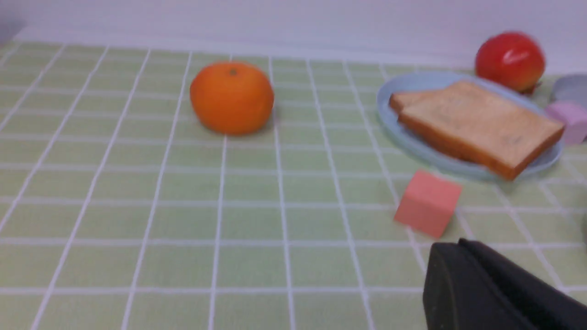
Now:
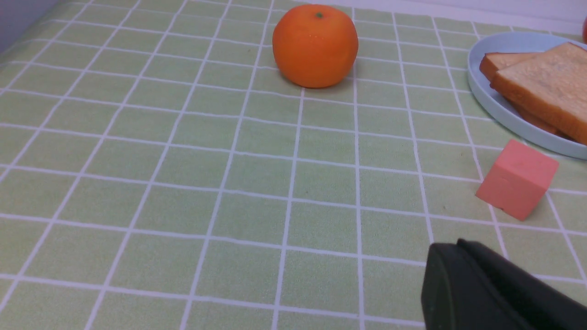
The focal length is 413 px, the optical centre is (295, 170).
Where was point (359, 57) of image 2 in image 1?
[278, 103]
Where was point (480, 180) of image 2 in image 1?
[396, 207]
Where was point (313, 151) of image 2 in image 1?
[239, 193]
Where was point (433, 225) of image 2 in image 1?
[358, 252]
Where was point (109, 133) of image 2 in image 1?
[22, 196]
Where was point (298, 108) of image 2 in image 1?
[221, 155]
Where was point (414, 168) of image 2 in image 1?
[337, 201]
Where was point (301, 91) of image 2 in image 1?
[224, 138]
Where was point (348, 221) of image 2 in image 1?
[276, 257]
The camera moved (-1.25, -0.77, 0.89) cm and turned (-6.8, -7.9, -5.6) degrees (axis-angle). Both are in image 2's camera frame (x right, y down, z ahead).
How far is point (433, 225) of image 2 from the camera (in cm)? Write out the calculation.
Same point in image 1: (358, 252)
Lens distortion: small
With the camera's turn undone = (358, 252) rotated by (6.8, 7.9, 5.6) degrees = (410, 212)
Parallax in x = 410 - 433 = -23 px
Pixels from centre = 410 - 295 = 115 px
Depth = (focal length × move right - pixels from centre × move ahead) / parallax = (413 × (-1.25) - 115 × 0.89) / (-23) = (-516.25 - 102.35) / (-23) = -618.6 / (-23) = 26.9 cm
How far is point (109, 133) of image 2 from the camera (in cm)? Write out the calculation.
Same point in image 1: (22, 196)
Lens distortion: small
With the camera's turn undone = (22, 196) rotated by (6.8, 7.9, 5.6) degrees = (98, 125)
Parallax in x = 98 - 109 = -11 px
Pixels from centre = 98 - 295 = -197 px
Depth = (focal length × move right - pixels from centre × move ahead) / parallax = (413 × (-1.25) - (-197) × 0.89) / (-11) = (-516.25 - (-175.33)) / (-11) = -340.92 / (-11) = 31.0 cm
